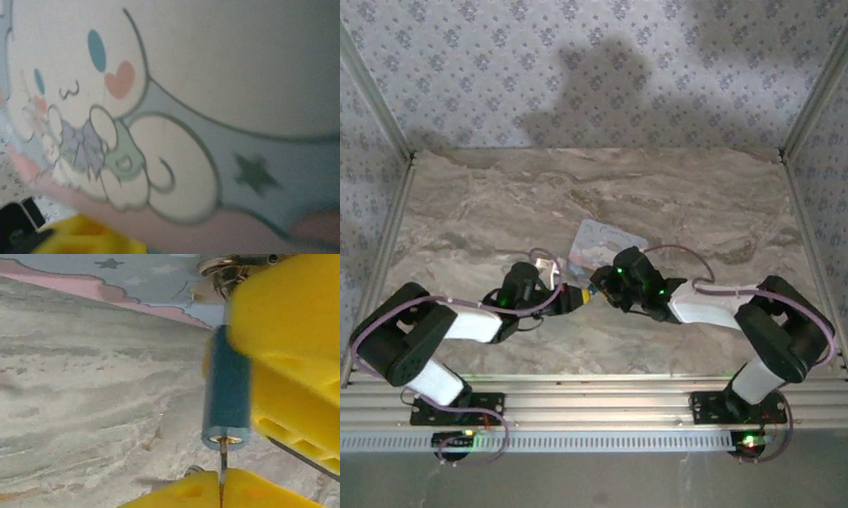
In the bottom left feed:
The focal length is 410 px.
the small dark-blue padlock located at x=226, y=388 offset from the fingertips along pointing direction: 0.8 cm
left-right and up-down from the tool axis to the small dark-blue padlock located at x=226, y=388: right by 0.1 cm; up by 2.4 cm
